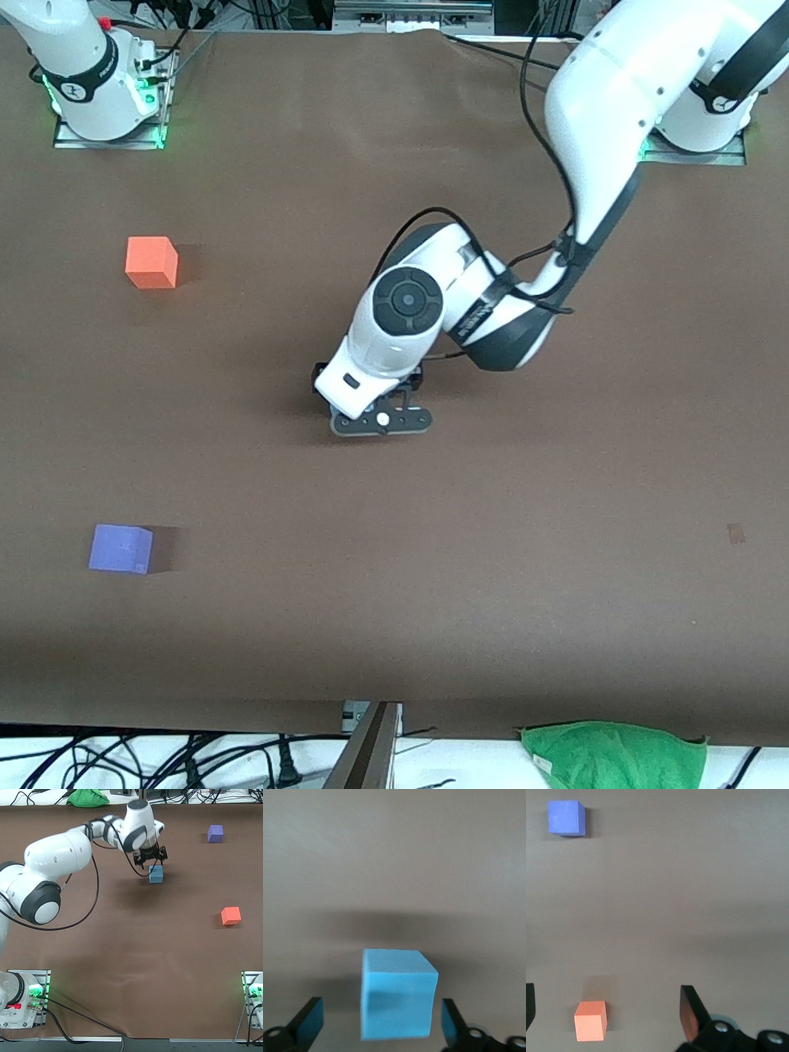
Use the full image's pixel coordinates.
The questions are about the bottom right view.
1. Find the offset of the orange block located at column 590, row 1020 from the fingertip point, expressed in the gripper frame.
Left by 6.3 cm, down by 24.7 cm, forward by 35.0 cm
